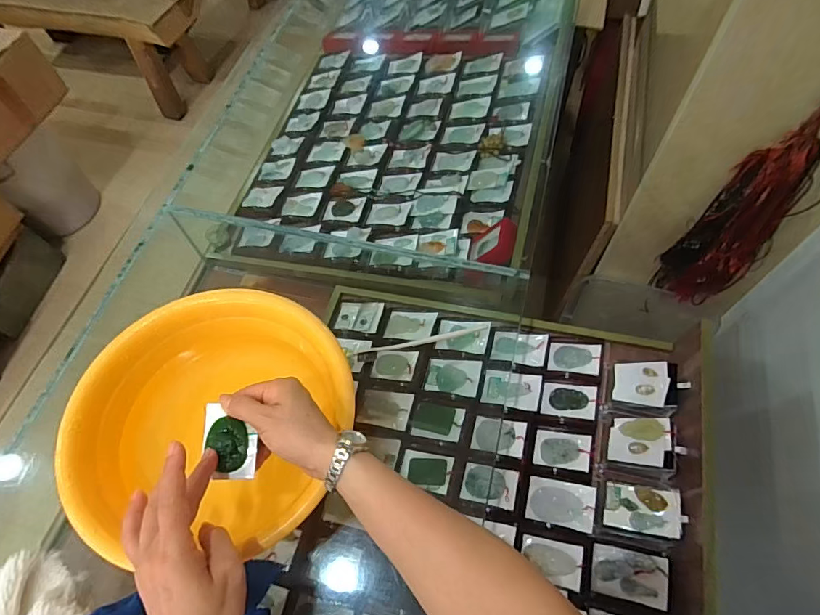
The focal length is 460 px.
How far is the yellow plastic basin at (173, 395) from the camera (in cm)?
50.3
